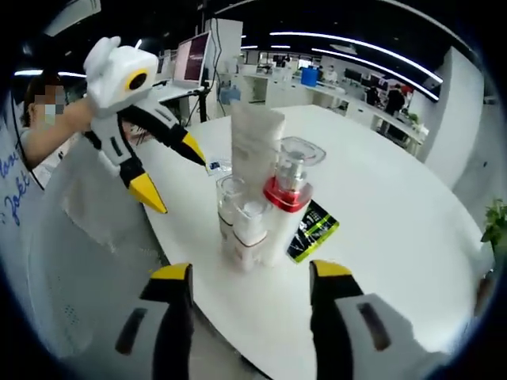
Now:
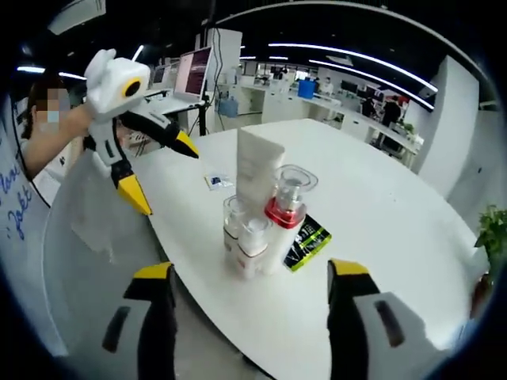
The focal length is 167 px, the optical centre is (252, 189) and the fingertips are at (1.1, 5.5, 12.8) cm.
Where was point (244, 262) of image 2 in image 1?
[241, 252]
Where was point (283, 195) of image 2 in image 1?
[285, 172]
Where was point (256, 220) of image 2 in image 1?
[253, 203]
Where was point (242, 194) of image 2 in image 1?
[237, 173]
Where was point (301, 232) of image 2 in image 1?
[305, 219]
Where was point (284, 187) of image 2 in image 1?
[286, 160]
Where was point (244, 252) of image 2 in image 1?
[240, 240]
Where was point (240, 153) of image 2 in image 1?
[234, 125]
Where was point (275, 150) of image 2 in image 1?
[273, 118]
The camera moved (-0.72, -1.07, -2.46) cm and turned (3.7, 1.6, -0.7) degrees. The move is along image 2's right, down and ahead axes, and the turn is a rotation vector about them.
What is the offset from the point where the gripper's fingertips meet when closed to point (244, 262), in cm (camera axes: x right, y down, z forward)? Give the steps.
In image 1: (241, 252)
Lens distortion: small
Without the rotation = (241, 252) rotated by (-3.7, -1.6, 0.7) degrees = (235, 265)
Shift in x = 235 − 244 = -9 px, too small to triangulate
Depth ≈ 18.8 cm
Right of the camera ≈ -0.9 cm
Down from the camera ≈ 8.9 cm
From the fingertips = (right, down, depth) − fingertips = (-0.9, 8.9, 18.8) − (1.1, 5.5, 12.8) = (-2.0, 3.4, 6.0) cm
Between the fingers? no
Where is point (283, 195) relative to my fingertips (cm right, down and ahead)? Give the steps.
In image 1: (285, 172)
Lens distortion: small
Without the rotation = (285, 172) rotated by (-3.7, -1.6, 0.7) degrees = (280, 183)
Shift in y = 183 − 195 = -12 px
Pixels from centre = 183 − 189 = -6 px
Depth = (focal length × move down − pixels from centre × move ahead) / shift = (167 × (-1.07) − (-6) × (-2.46)) / (-12) = (-178.69 − 14.76) / (-12) = -193.45 / (-12) = 16.1 cm
Right of the camera = (x − centre x) × depth / focal length = (283 − 252) × 16.1 / 167 = 3.0 cm
Down from the camera = (y − centre y) × depth / focal length = (195 − 189) × 16.1 / 167 = 0.6 cm
From the fingertips = (right, down, depth) − fingertips = (3.0, 0.6, 16.1) − (1.1, 5.5, 12.8) = (1.9, -4.9, 3.3) cm
Between the fingers? no
